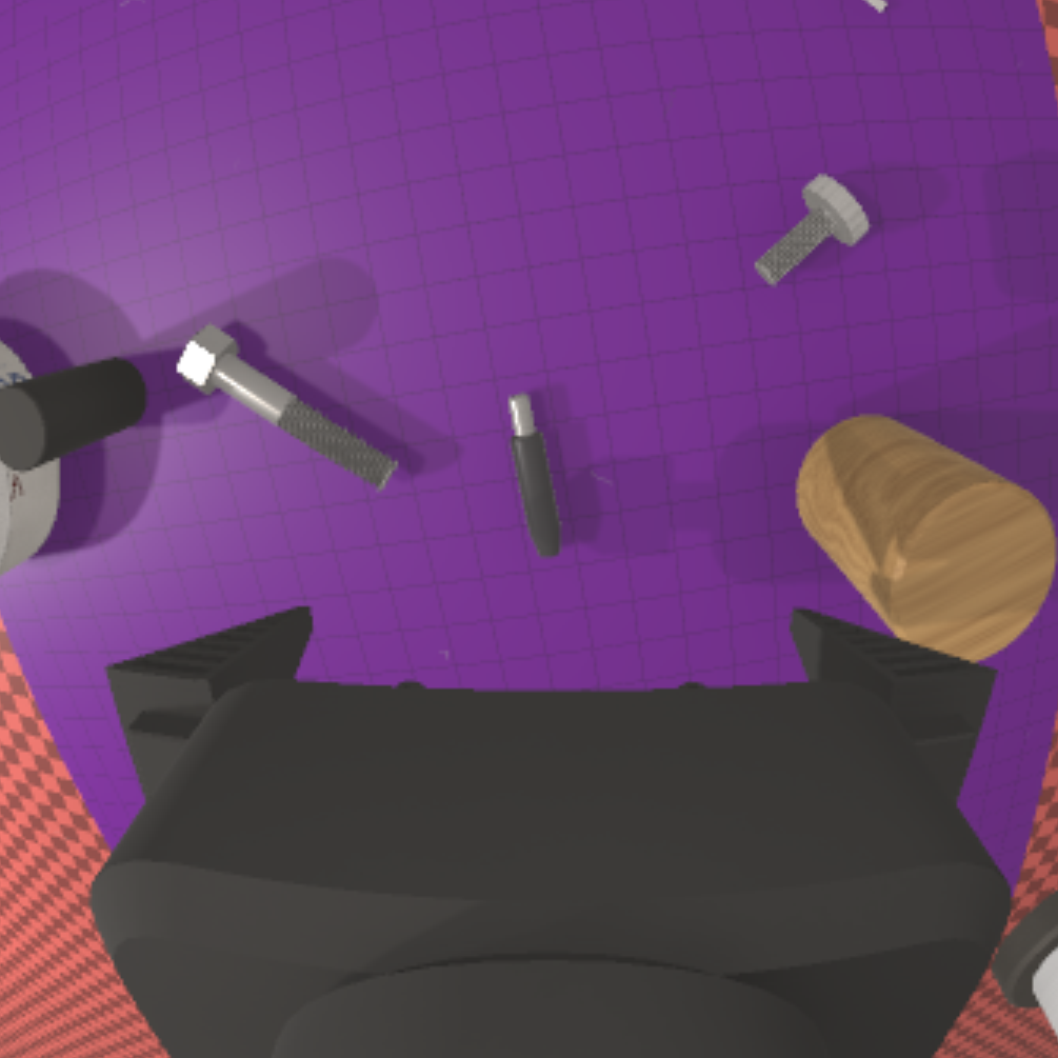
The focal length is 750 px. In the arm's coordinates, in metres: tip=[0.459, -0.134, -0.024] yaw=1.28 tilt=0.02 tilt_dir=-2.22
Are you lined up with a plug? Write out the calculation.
Plug: pixel (535, 478)
Going straight down, the gripper lands at: (556, 518)
Gap right in the image ≈ -0.006 m
Gap up in the image ≈ 0.012 m
Image right, in the arm's axes = (cos(yaw), sin(yaw)) = (cos(1.28), sin(1.28)) = (0.287, 0.958)
Image up, in the arm's axes = (-sin(yaw), cos(yaw)) = (-0.958, 0.287)
Move = gap right · image right + gap up · image up = -0.006 · (0.287, 0.958) + 0.012 · (-0.958, 0.287) = (-0.013, -0.002) m
Target = tip + move = (0.459, -0.134) + (-0.013, -0.002) = (0.446, -0.136) m
Distance to move = √((-0.013)² + (-0.002)²) = 0.013 m
Lined up (within 0.02 m)? 0.013 < 0.02, so yes
